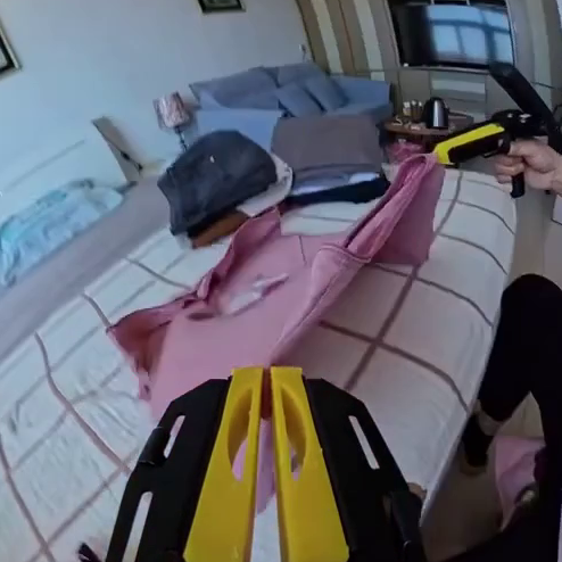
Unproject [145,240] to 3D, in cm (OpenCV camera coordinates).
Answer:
(-49.8, -16.9, 113.8)

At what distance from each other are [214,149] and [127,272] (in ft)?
1.604

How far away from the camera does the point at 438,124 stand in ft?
7.685

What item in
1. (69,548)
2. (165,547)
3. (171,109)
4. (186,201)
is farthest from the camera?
(171,109)

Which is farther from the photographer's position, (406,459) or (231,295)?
(231,295)

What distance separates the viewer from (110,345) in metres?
0.650

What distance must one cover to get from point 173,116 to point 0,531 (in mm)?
2773

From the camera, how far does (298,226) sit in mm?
905

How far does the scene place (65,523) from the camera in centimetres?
31.1

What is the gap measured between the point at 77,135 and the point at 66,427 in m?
2.286

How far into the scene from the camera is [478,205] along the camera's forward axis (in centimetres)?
82.1

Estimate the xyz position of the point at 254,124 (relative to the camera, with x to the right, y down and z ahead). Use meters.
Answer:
(-0.166, -1.123, 2.189)

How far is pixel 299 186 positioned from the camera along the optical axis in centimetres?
98.4

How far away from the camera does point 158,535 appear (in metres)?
0.050

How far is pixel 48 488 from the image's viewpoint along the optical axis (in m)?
0.367

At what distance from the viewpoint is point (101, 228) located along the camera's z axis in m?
1.503

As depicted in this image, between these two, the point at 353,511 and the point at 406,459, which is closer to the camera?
the point at 353,511

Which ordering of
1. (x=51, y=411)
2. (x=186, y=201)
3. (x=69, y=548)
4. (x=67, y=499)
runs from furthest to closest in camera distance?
(x=186, y=201)
(x=51, y=411)
(x=67, y=499)
(x=69, y=548)

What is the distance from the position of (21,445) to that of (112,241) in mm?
966

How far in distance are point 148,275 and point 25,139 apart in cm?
187.3

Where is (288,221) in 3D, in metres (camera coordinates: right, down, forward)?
(0.023, -0.177, 0.953)

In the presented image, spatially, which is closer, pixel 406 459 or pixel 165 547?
pixel 165 547

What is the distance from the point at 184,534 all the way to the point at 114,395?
1.865 ft
